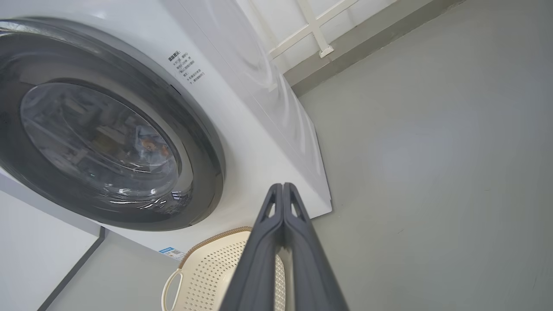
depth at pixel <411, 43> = 0.798 m
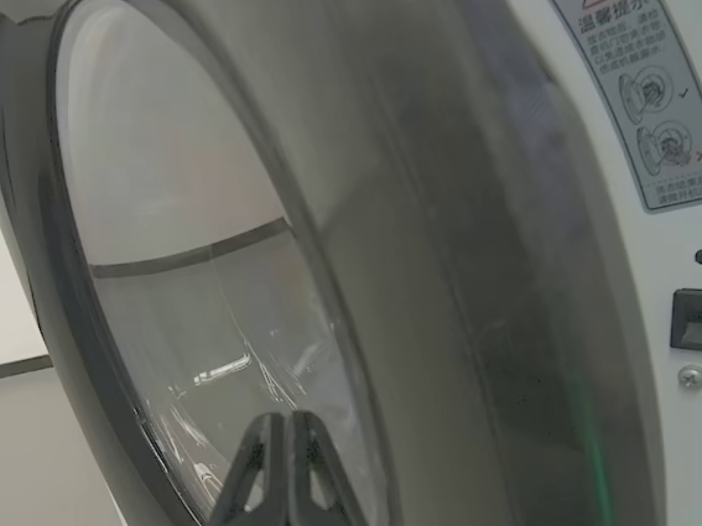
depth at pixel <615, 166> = 0.197 m
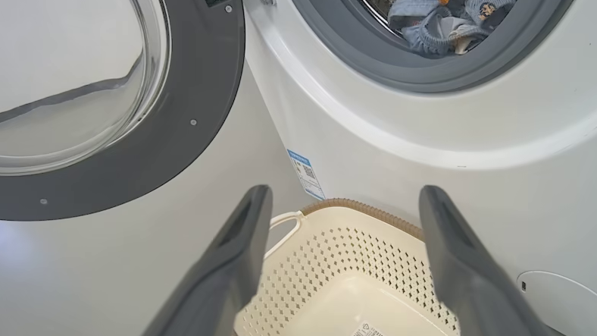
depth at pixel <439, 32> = 0.353 m
